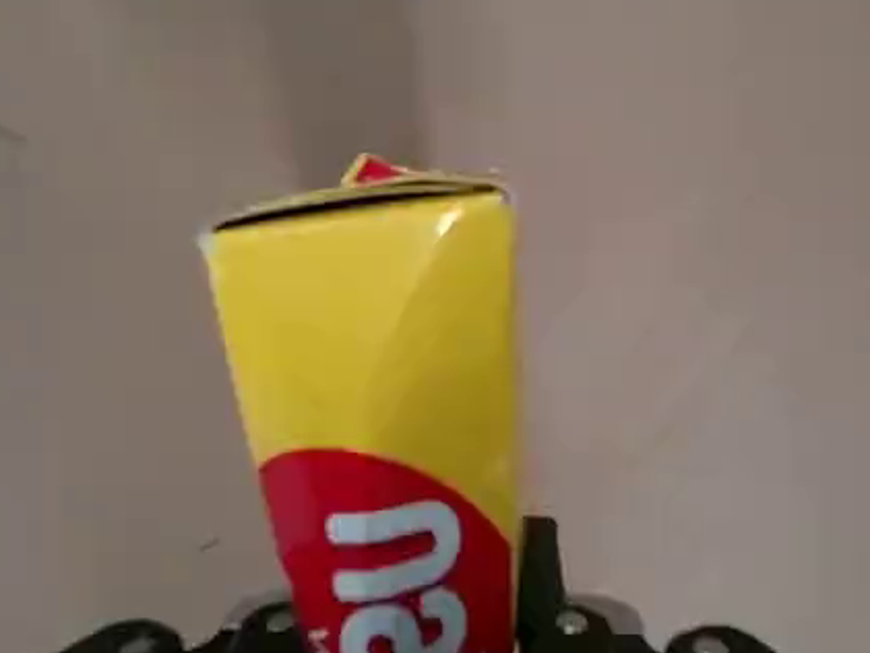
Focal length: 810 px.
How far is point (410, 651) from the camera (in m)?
0.100
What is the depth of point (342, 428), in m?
0.091
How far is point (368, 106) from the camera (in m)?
0.320
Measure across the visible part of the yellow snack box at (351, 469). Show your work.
Actual size ≈ 3.1 cm
Edges: (258, 471), (512, 467)
Size in the image = √((512 - 258)² + (471 - 467)²) = 254 px
